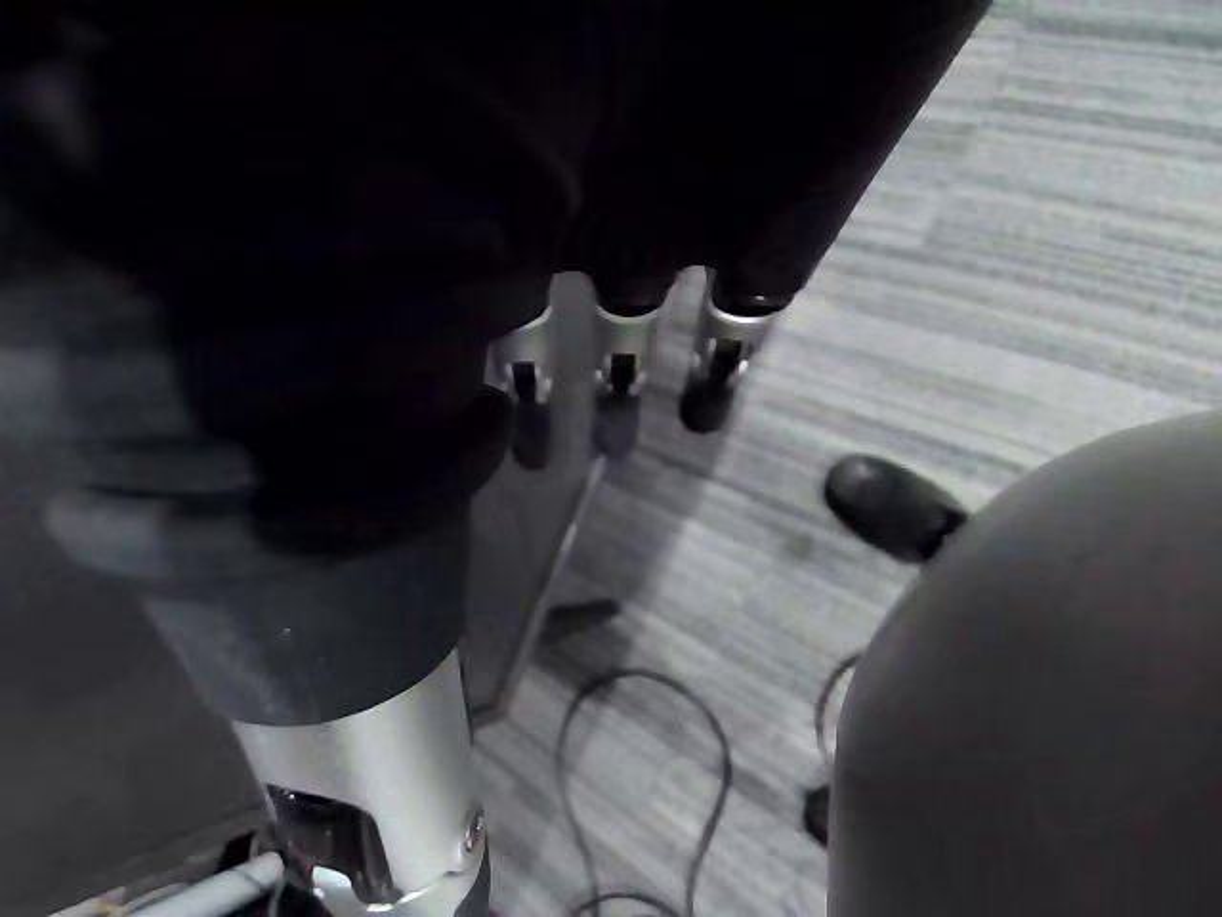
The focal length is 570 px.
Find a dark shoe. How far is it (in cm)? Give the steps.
Pixel: (898, 511)
Opposite edges: (870, 545), (910, 473)
Span in the image = √((910 - 870)² + (545 - 473)²) = 82 px
Actual span ≈ 7.3 cm
Depth = focal length · actual span / span in the image = 570 · 7.3 / 82 = 50.7 cm
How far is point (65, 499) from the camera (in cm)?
6.4
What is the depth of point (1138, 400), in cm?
44.7
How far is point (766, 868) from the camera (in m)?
0.574
